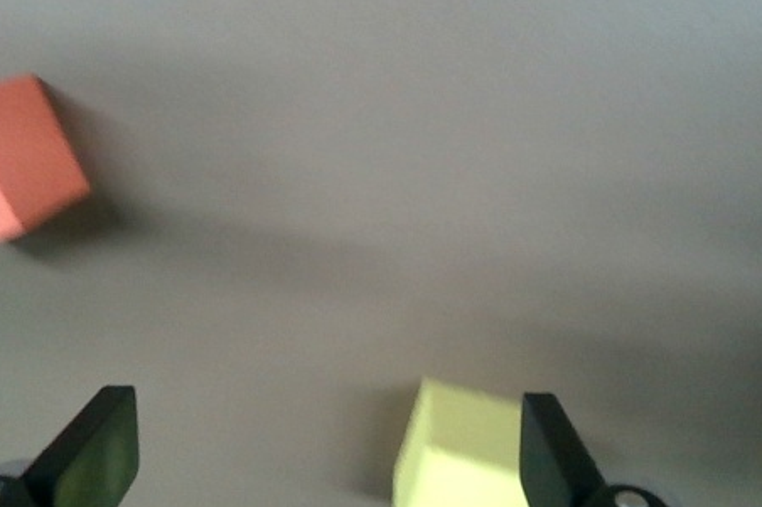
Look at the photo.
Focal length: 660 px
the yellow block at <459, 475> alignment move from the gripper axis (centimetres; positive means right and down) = (5, 7)
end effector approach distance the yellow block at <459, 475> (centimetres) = 10
